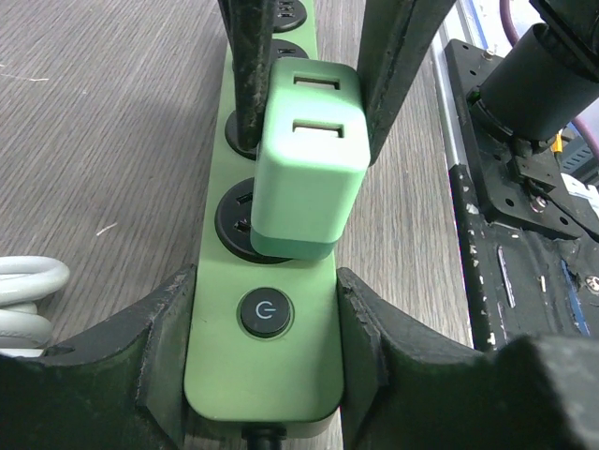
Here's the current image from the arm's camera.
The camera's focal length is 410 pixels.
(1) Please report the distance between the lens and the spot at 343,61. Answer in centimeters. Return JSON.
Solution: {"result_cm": 30.5}
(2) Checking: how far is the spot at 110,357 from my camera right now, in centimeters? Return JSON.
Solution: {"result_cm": 6.6}
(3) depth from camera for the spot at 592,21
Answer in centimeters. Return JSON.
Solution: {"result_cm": 22.6}
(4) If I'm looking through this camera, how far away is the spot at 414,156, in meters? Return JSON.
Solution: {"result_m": 0.266}
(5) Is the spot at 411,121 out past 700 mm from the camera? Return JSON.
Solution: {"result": false}
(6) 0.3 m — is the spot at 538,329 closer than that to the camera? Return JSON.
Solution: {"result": true}
